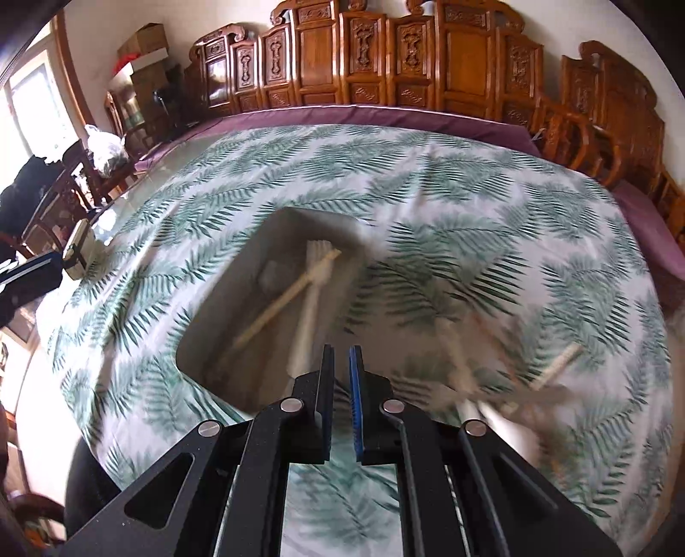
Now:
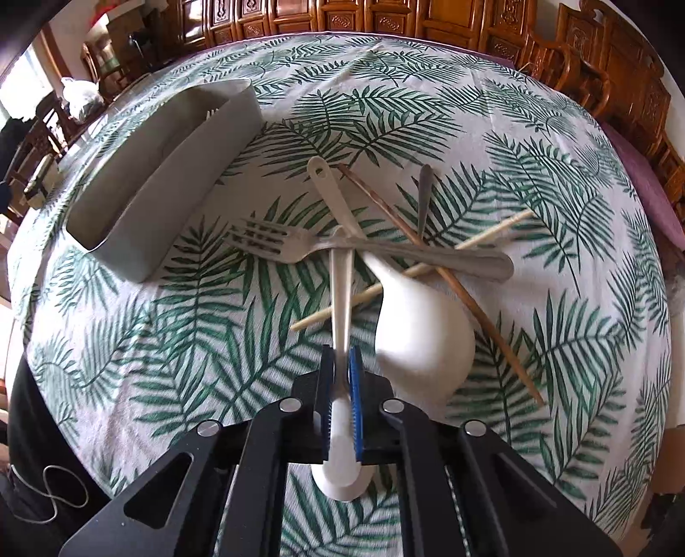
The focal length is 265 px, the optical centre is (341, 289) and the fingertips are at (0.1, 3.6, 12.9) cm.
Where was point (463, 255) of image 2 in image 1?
[538, 393]
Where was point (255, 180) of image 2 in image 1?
[385, 333]
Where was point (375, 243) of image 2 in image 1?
[491, 393]
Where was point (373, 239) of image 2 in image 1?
[486, 386]
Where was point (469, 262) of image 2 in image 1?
[541, 396]
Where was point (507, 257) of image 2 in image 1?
[563, 386]
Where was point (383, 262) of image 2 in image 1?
[491, 405]
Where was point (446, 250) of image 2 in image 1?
[530, 388]
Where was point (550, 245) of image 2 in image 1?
[586, 359]
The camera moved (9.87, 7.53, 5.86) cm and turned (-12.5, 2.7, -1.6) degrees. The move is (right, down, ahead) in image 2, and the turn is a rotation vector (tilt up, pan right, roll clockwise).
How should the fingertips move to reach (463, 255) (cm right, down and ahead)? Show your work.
In image 1: (538, 393)
Lens distortion: too large to triangulate
Depth: about 14.2 cm
Right of the camera: about 7.2 cm
Down from the camera: about -2.0 cm
From the fingertips = (right, down, depth) - fingertips = (7.2, -2.0, 14.2) - (0.1, 3.6, 12.9) = (7.1, -5.6, 1.3) cm
Between the fingers? no
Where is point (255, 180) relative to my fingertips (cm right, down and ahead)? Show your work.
In image 1: (385, 333)
Lens distortion: too large to triangulate
Depth: about 19.1 cm
Right of the camera: about -6.9 cm
Down from the camera: about -8.7 cm
From the fingertips = (right, down, depth) - fingertips = (-6.9, -8.7, 19.1) - (0.1, 3.6, 12.9) = (-7.0, -12.3, 6.2) cm
Between the fingers? no
